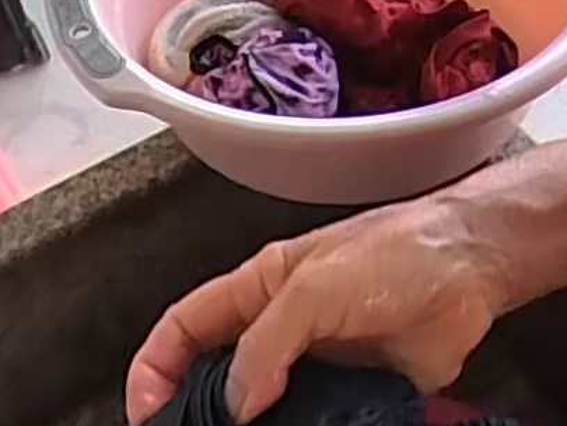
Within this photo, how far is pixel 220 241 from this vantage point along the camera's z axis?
634 mm

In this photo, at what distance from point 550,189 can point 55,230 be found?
322mm

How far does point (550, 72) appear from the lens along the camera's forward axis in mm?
406

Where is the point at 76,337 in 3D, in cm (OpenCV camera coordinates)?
(-15.1, 8.9, 63.8)

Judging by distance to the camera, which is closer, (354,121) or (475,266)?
(475,266)

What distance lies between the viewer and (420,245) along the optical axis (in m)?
0.289

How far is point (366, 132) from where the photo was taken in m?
0.395

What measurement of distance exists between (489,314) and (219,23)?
26.3 centimetres

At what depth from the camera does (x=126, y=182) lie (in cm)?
53.9

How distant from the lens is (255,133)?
40.2 cm

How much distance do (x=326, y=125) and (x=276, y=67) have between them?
5.3 centimetres

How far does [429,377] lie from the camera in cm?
31.4

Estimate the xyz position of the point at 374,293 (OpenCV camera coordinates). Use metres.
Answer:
(0.031, 0.027, 0.289)

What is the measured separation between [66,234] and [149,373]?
0.763ft

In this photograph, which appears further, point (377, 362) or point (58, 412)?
point (58, 412)

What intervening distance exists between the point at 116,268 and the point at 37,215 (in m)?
0.088

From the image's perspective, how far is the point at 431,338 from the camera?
30.3cm

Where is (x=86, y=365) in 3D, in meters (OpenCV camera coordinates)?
(-0.150, 0.115, 0.669)

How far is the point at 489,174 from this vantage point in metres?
0.311

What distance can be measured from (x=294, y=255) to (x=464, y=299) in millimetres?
62

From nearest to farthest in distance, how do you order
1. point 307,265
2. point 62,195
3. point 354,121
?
1. point 307,265
2. point 354,121
3. point 62,195

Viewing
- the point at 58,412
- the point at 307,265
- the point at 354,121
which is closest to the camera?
the point at 307,265
